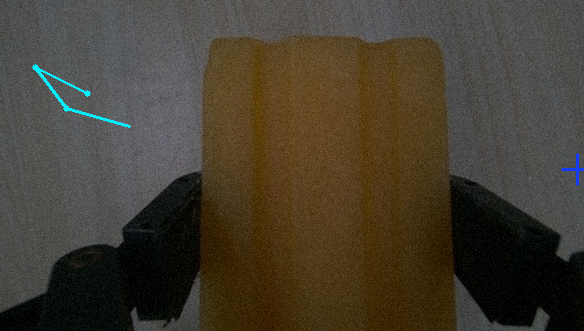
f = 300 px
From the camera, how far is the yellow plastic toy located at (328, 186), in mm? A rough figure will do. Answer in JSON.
{"value_mm": 78}
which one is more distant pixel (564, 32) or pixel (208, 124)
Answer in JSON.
{"value": "pixel (564, 32)"}
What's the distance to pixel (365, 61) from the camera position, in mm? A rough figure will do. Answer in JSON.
{"value_mm": 83}
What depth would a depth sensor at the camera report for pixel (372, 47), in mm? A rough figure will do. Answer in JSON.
{"value_mm": 83}
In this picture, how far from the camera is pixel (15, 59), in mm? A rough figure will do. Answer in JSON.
{"value_mm": 174}
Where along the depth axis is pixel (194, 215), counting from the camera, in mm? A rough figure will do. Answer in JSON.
{"value_mm": 80}
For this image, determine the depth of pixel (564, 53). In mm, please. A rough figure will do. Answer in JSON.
{"value_mm": 175}
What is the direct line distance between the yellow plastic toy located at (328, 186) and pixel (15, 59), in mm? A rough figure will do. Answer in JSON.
{"value_mm": 207}
